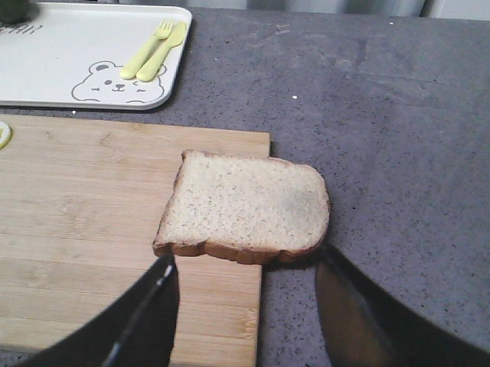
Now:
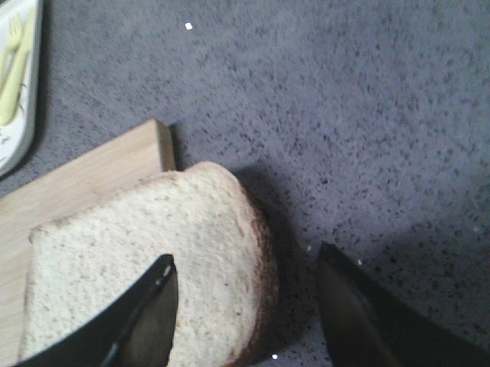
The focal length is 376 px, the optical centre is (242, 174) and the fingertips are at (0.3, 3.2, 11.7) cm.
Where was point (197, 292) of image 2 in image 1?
[290, 217]
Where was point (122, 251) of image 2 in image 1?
[249, 184]
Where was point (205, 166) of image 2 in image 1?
[307, 167]
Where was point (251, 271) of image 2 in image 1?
[322, 220]
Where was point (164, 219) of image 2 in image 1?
[277, 180]
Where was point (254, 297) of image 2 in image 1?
[321, 230]
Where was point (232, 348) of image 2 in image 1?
[304, 245]
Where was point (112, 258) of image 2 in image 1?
[241, 184]
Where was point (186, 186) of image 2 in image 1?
[293, 171]
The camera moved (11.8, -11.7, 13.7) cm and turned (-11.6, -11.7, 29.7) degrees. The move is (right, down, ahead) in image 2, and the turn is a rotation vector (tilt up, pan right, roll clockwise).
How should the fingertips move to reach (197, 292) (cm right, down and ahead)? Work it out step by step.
In image 1: (290, 217)
Lens distortion: small
With the camera's turn undone = (290, 217) rotated by (11.6, 11.7, -29.7) degrees = (365, 92)
Disparity in y = 92 - 292 = -200 px
Pixels from centre = 92 - 174 = -82 px
Depth = (focal length * move down - pixels from centre * move ahead) / disparity = (376 * (-11.7) - (-82) * 13.7) / (-200) = (-4399.2 - (-1123.4)) / (-200) = -3275.8 / (-200) = 16.4 cm
Right of the camera = (x - centre x) * depth / focal length = (197 - 242) * 16.4 / 376 = -2.0 cm
Down from the camera = (y - centre y) * depth / focal length = (292 - 174) * 16.4 / 376 = 5.1 cm
From the fingertips = (right, down, depth) - fingertips = (-2.0, 5.1, 16.4) - (0.3, 3.2, 11.7) = (-2.3, 1.9, 4.7) cm
If I closed now, would that point be between the fingertips? no
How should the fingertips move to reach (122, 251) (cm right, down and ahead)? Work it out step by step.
In image 1: (249, 184)
Lens distortion: small
With the camera's turn undone = (249, 184) rotated by (11.6, 11.7, -29.7) degrees = (309, 84)
Disparity in x = 309 - 122 = 187 px
Pixels from centre = 309 - 242 = 67 px
Depth = (focal length * move right - pixels from centre * move ahead) / disparity = (376 * 11.8 - 67 * 13.7) / 187 = (4436.8 - 917.9) / 187 = 3518.9 / 187 = 18.8 cm
Right of the camera = (x - centre x) * depth / focal length = (122 - 242) * 18.8 / 376 = -6.0 cm
Down from the camera = (y - centre y) * depth / focal length = (251 - 174) * 18.8 / 376 = 3.9 cm
From the fingertips = (right, down, depth) - fingertips = (-6.0, 3.9, 18.8) - (0.3, 3.2, 11.7) = (-6.3, 0.7, 7.1) cm
If I closed now, would that point be between the fingertips? no
